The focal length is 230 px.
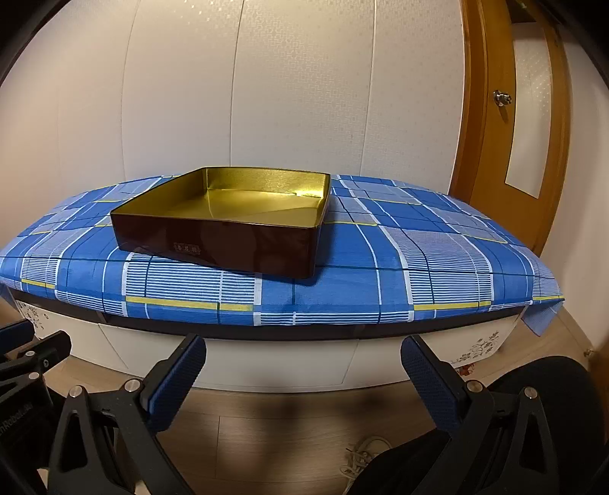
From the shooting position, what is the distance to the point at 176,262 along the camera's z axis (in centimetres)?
26.0

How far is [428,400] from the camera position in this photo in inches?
3.18

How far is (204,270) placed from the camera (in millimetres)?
259

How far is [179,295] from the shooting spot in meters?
0.249

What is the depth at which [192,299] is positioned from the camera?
0.249 meters

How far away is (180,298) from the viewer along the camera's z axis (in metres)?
0.249

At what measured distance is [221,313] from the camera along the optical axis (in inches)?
9.89

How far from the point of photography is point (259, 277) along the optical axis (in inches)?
10.21
